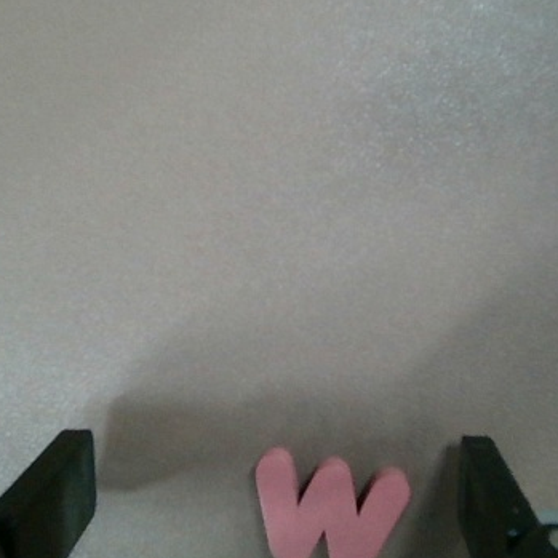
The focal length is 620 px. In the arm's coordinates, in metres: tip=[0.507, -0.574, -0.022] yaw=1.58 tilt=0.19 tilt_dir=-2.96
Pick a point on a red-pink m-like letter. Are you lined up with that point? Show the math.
Red-pink m-like letter: at (330, 512)
Spot straight below the gripper: (277, 464)
Gap right in the picture ~ 0.014 m
Gap up in the picture ~ -0.005 m
Picture right, in the arm's axes = (cos(yaw), sin(yaw)) = (cos(1.58), sin(1.58)) = (-0.009, 1.000)
Picture up, in the arm's axes = (-sin(yaw), cos(yaw)) = (-1.000, -0.009)
Move = gap right * picture right + gap up * picture up = 0.014 * (-0.009, 1.000) + (-0.005) * (-1.000, -0.009) = (0.005, 0.014) m
Target = tip + move = (0.507, -0.574) + (0.005, 0.014) = (0.512, -0.560) m
Length of the move = sqrt(0.005**2 + 0.014**2) = 0.015 m
Lined up (within 0.02 m)? 0.015 < 0.02, so yes
